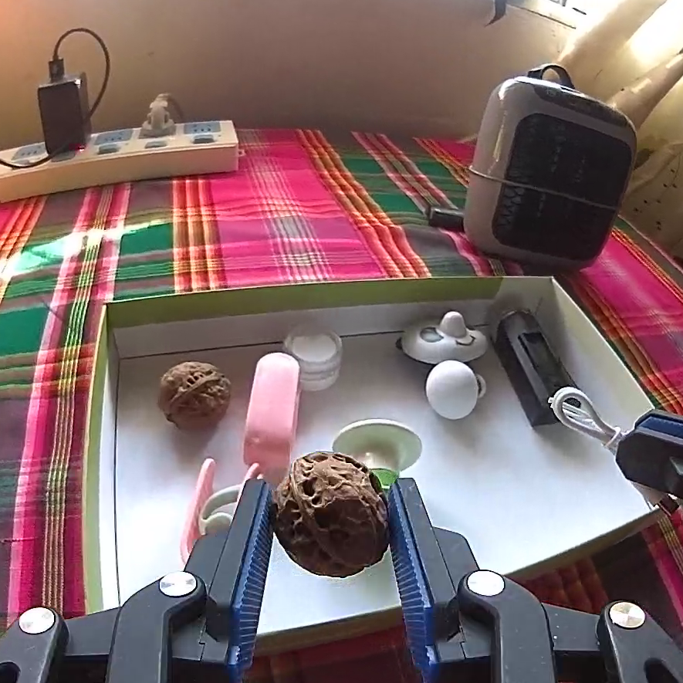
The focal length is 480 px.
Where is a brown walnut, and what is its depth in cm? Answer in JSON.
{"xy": [330, 523], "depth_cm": 10.3}
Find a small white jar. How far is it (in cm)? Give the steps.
Position in the image: (315, 353)
Edges: (305, 328), (331, 386)
Size in the image = √((331 − 305)² + (386 − 328)²) = 64 px
Real size ≈ 2.9 cm
Distance = focal length × real size ÷ size in the image = 480 × 2.9 ÷ 64 = 21.8 cm
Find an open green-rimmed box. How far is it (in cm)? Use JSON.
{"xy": [529, 512], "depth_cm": 18.4}
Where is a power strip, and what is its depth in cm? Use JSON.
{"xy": [97, 160], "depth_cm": 32.7}
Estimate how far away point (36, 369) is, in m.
0.204
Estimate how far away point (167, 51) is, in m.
0.412
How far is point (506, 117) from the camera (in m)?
0.253
